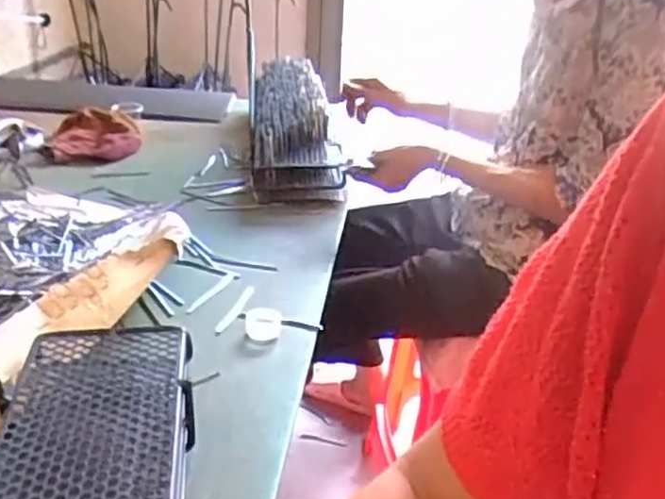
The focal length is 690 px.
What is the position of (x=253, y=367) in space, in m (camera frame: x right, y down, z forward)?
(-0.089, 0.131, 0.769)

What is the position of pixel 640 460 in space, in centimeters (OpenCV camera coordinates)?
(10.8, 7.4, 25.1)

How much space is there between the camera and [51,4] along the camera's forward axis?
2.397 metres

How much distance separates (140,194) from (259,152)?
271 millimetres

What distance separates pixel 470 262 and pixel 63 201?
0.665 meters

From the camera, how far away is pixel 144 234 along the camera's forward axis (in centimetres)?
102.4

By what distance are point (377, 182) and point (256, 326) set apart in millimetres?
386

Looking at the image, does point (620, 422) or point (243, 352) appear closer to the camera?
point (620, 422)

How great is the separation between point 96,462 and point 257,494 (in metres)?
0.147

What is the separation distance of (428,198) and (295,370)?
683 millimetres

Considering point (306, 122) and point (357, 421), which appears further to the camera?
point (357, 421)

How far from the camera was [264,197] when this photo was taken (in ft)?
3.813

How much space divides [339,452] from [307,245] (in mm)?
620

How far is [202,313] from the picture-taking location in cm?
85.4

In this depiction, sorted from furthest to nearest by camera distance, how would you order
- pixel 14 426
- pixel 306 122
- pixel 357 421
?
pixel 357 421 → pixel 306 122 → pixel 14 426

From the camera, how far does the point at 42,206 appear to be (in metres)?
1.099

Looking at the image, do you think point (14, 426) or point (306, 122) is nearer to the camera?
point (14, 426)

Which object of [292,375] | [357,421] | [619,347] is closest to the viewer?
[619,347]

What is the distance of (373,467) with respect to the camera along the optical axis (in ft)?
5.051

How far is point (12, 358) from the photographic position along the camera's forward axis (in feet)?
2.129

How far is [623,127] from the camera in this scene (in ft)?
2.941

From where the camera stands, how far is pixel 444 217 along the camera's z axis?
4.052 feet

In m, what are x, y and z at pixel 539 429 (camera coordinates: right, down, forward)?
(0.084, 0.074, 0.292)
